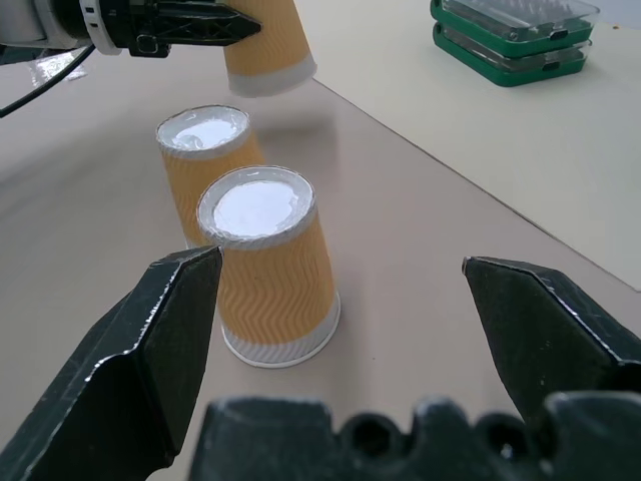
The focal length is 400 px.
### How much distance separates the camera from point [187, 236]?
Approx. 25.1 centimeters.

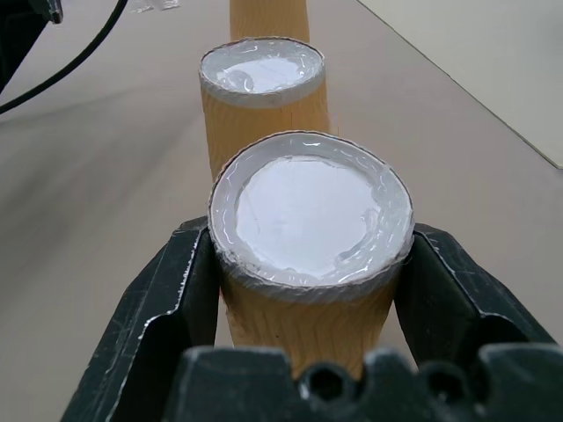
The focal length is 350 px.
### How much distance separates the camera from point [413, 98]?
Approx. 28.5 centimeters.

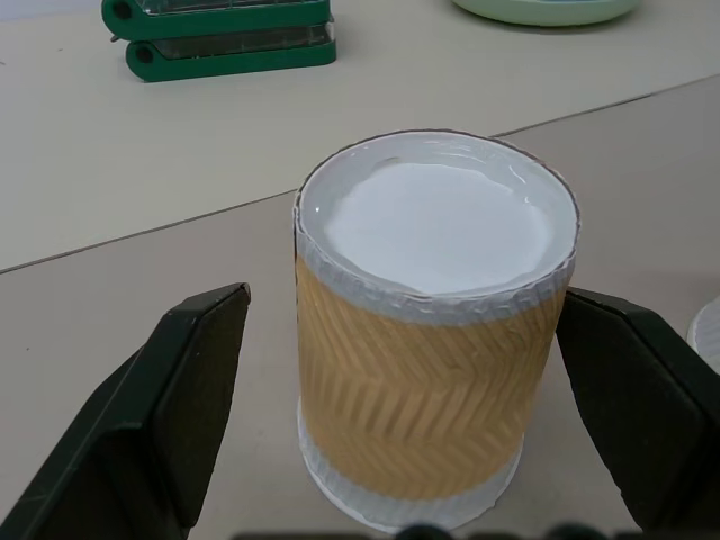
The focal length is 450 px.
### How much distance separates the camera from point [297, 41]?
Approx. 33.9 centimeters.

